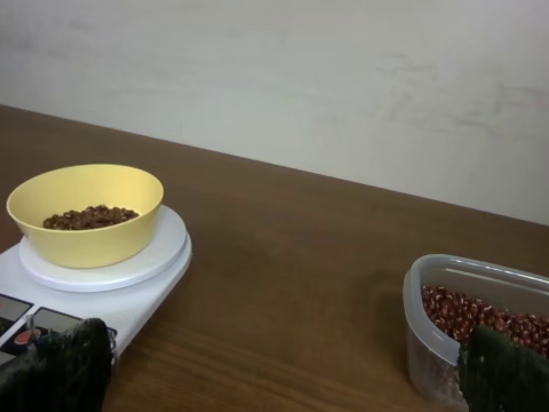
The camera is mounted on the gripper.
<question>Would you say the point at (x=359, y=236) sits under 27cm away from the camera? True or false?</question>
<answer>False.</answer>
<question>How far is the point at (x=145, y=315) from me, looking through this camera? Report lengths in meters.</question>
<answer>0.300m.</answer>
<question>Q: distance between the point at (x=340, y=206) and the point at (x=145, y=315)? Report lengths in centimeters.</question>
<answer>32.6cm.</answer>
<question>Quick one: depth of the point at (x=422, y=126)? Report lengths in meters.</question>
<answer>0.554m.</answer>
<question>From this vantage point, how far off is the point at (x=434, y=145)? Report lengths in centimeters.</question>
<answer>56.1cm.</answer>
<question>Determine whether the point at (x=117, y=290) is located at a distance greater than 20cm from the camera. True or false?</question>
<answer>True.</answer>
